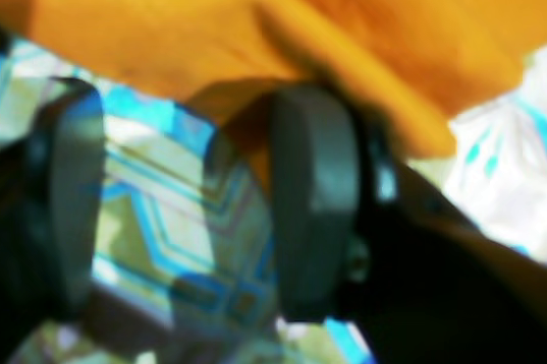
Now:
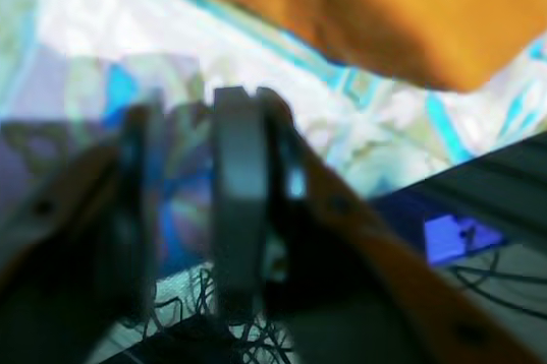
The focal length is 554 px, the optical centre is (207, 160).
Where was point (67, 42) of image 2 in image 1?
out of view
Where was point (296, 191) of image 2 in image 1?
on the gripper
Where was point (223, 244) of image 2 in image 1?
on the gripper
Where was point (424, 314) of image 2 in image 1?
on the gripper
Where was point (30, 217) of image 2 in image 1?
on the gripper
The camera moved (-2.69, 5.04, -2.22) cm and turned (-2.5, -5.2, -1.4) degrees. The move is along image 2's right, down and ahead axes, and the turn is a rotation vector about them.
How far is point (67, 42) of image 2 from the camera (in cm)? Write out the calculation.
In image 1: out of view, so can't triangulate
Estimated depth ≈ 12.9 cm
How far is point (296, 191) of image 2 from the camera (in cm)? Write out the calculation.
In image 1: it moves with the camera, so can't triangulate
Estimated depth ≈ 9.3 cm
